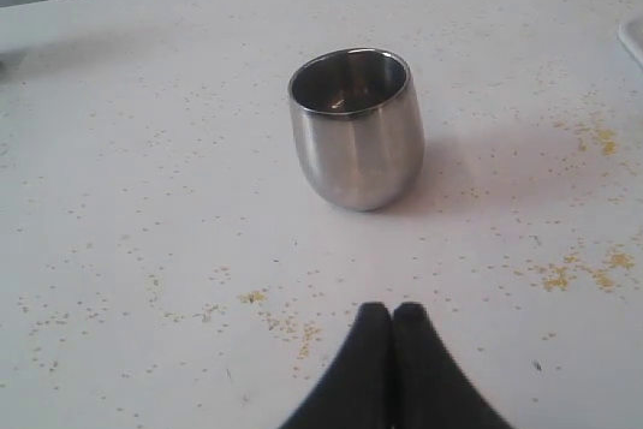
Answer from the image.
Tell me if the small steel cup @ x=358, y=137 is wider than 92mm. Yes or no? no
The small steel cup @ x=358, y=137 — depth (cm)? 30.8cm
